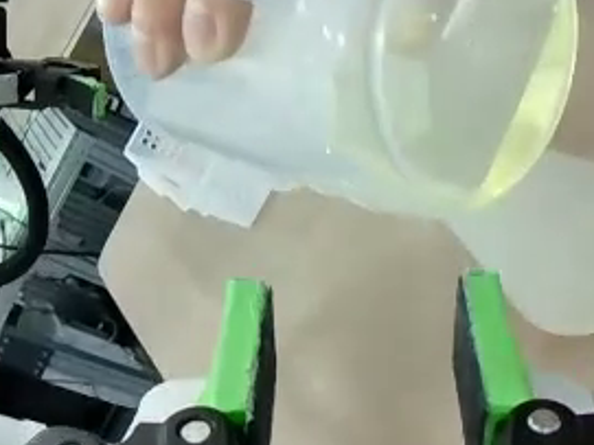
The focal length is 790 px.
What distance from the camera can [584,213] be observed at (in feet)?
1.488

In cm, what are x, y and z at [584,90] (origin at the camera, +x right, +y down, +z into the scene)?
(19.2, -8.5, 50.3)

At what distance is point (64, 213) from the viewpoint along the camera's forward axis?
7.235 feet

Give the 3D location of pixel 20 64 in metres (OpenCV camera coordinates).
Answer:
(-0.199, -0.109, 0.541)

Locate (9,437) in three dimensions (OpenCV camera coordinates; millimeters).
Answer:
(-307, 236, 801)

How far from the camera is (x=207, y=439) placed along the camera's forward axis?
0.111 meters

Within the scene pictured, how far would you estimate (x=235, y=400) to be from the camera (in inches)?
4.84

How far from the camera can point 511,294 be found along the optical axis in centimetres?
47.8

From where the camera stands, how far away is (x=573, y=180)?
46.2cm

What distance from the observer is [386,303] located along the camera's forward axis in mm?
574

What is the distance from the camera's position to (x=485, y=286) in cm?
14.9

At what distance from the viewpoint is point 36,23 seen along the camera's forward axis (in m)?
1.985
